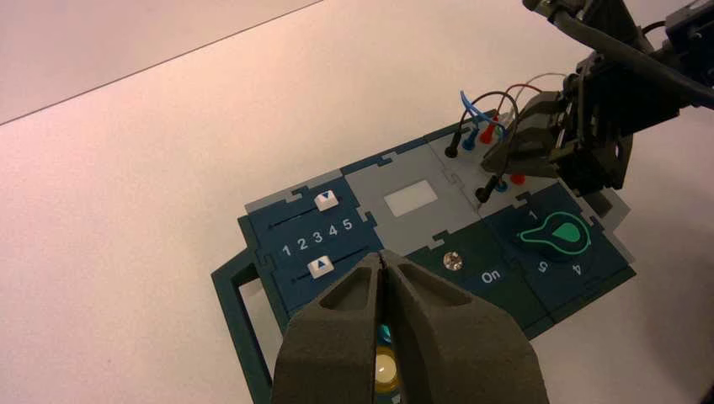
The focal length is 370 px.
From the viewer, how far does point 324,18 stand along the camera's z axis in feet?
2.009

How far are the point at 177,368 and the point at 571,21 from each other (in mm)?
428

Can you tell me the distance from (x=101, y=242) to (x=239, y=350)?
245 millimetres

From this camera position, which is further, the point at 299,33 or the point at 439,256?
the point at 299,33

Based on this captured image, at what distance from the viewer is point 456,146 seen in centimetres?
38.2

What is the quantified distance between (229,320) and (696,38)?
36.3 centimetres

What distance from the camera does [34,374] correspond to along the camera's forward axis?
348 mm

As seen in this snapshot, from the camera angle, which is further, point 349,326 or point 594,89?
point 594,89

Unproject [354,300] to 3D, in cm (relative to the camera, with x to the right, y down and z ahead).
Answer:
(0.0, 2.5, 9.3)

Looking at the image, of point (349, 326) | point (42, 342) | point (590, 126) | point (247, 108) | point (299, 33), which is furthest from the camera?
point (299, 33)

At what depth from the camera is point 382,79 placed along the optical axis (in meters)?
0.552

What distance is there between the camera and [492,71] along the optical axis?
57.1 centimetres

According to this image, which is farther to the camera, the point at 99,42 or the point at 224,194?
the point at 99,42

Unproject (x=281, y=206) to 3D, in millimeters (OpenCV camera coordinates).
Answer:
(-70, 3, 346)

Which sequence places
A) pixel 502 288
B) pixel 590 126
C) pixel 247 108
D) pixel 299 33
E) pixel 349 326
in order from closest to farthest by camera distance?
pixel 349 326, pixel 590 126, pixel 502 288, pixel 247 108, pixel 299 33

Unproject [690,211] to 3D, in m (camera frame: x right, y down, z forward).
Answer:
(0.432, 0.011, 0.466)

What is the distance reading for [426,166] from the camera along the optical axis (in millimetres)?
377

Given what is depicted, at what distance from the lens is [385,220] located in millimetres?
346

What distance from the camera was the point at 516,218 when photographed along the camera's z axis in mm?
353

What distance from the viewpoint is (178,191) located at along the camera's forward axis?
1.467ft

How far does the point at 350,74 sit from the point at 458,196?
0.956 feet

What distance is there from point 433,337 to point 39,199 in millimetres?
534

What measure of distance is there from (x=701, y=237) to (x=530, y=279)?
0.301 m
